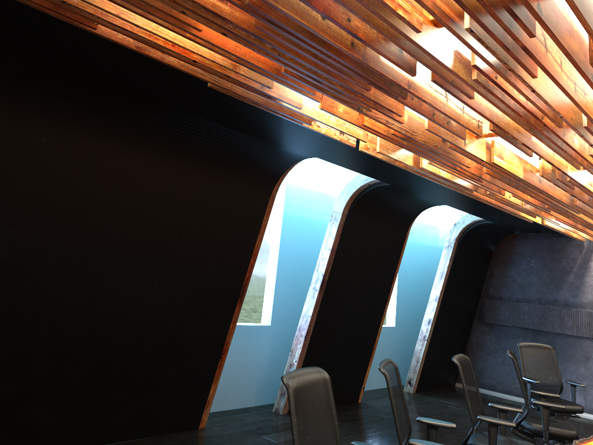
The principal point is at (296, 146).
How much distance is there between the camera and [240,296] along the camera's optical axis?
5.81m

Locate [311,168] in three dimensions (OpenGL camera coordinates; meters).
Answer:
(0.25, -0.37, -8.25)

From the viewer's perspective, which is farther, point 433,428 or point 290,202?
point 290,202

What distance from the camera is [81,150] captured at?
429cm

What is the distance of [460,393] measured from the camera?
9.46 meters

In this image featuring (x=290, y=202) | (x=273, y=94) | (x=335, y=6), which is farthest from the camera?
(x=290, y=202)

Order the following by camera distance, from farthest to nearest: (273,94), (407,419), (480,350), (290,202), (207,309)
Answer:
(480,350) > (290,202) > (207,309) > (407,419) > (273,94)

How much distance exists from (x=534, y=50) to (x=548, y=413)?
4.32 metres

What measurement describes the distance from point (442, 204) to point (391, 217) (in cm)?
81

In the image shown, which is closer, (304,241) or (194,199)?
(194,199)

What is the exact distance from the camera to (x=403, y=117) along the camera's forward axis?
364 cm

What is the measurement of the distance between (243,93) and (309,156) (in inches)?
83.8

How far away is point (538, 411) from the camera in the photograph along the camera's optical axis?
666 centimetres

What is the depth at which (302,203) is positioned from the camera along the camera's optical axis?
800 cm

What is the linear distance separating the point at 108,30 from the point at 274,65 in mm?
946

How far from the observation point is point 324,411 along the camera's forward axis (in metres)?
3.09

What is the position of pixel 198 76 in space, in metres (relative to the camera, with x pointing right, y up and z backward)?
(-0.62, 0.44, -3.20)

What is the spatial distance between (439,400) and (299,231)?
3.88 meters

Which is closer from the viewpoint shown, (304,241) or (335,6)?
(335,6)

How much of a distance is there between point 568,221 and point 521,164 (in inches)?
120

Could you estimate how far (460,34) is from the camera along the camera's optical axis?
234 centimetres

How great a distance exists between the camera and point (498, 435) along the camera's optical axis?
181 inches

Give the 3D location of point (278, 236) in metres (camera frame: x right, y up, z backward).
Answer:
(-0.27, -1.36, -7.63)
